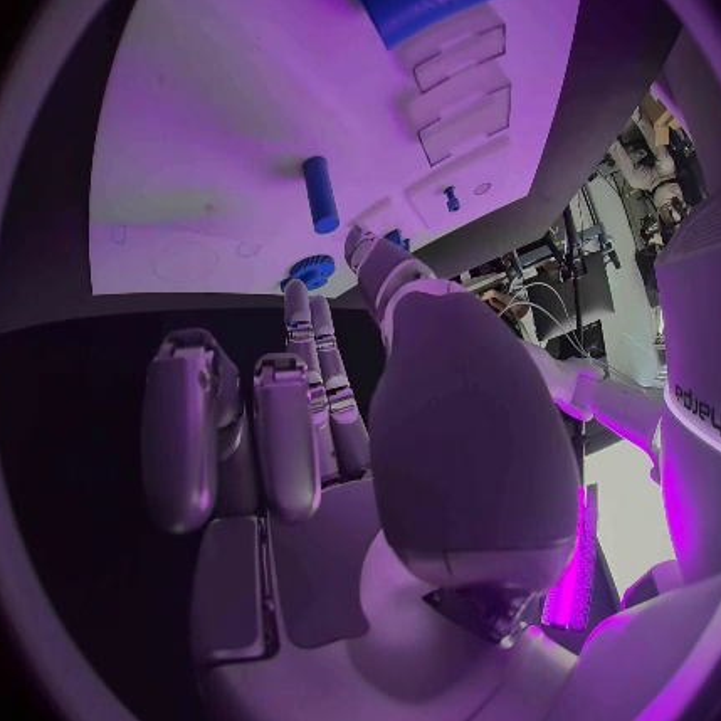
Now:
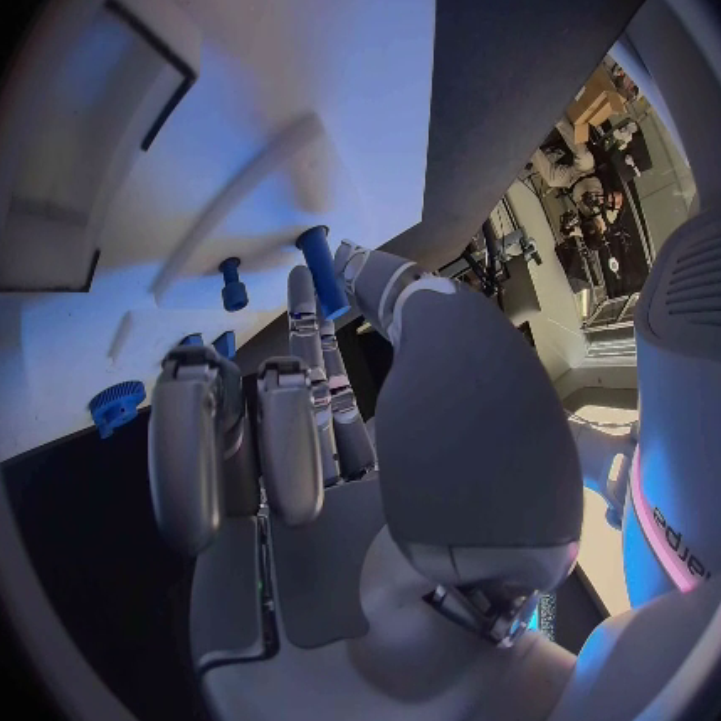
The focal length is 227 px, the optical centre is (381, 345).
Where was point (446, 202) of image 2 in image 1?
[543, 186]
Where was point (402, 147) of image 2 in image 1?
[531, 153]
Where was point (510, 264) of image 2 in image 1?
[587, 260]
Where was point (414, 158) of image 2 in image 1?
[534, 159]
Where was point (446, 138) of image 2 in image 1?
[549, 149]
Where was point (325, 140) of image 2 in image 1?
[508, 146]
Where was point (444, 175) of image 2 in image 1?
[545, 169]
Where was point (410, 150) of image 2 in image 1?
[534, 154]
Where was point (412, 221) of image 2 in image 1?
[523, 194]
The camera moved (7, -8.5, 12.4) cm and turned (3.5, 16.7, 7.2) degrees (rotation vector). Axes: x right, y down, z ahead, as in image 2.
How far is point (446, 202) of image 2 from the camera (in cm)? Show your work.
In image 1: (543, 186)
Lens distortion: too large to triangulate
Depth by eye ≈ 21.5 cm
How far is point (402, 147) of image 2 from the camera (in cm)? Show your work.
In image 1: (531, 153)
Lens distortion: too large to triangulate
Depth by eye ≈ 10.3 cm
